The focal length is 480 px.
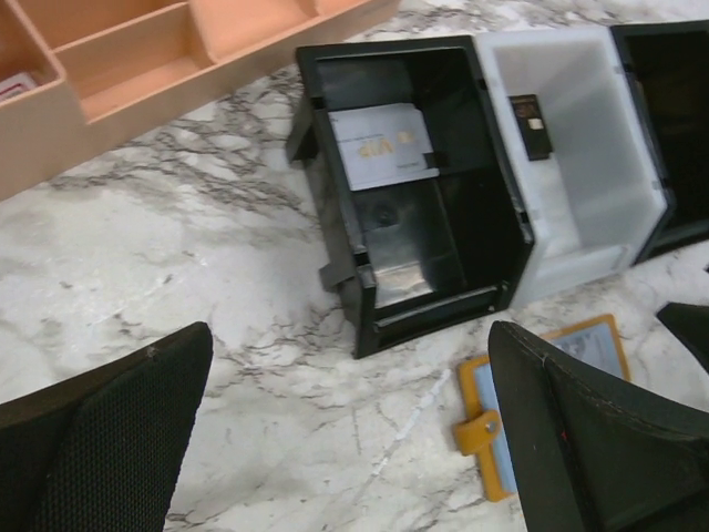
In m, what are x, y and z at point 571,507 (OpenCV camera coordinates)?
(0.041, 0.046, 0.088)

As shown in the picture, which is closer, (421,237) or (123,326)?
(123,326)

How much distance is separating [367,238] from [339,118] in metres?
0.088

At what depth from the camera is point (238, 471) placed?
0.296m

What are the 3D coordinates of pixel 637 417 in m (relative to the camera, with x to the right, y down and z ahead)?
(0.044, 0.024, 0.072)

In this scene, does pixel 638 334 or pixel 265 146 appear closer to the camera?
pixel 265 146

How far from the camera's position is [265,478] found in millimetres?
300

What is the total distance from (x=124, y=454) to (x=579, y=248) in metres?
0.391

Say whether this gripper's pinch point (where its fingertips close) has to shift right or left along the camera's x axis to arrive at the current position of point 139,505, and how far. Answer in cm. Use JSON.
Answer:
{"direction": "left", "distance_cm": 4.4}

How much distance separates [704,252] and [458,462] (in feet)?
1.074

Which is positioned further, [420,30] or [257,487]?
[420,30]

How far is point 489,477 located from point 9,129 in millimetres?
353

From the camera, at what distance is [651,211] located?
0.338 m

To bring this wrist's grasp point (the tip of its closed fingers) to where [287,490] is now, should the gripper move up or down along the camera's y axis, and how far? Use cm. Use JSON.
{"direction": "down", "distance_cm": 12.2}

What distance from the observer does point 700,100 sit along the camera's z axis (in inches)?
15.75

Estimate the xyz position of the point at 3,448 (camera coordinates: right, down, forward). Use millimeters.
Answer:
(-47, 24, 65)

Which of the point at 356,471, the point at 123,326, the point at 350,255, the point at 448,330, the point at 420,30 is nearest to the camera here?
the point at 350,255

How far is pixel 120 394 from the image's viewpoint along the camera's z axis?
9.4 cm

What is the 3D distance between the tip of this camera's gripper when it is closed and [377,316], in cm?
15.0

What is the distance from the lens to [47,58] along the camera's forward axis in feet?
0.742

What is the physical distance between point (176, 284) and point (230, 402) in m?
0.081

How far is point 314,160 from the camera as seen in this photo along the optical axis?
12.92 inches

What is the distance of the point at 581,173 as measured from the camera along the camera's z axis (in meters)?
0.388

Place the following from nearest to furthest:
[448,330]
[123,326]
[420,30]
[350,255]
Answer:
[350,255] → [123,326] → [448,330] → [420,30]

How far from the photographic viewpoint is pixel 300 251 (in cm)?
33.0

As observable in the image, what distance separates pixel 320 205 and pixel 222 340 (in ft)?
0.360

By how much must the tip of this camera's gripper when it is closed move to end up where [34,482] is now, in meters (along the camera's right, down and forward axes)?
(-0.045, 0.011, -0.078)
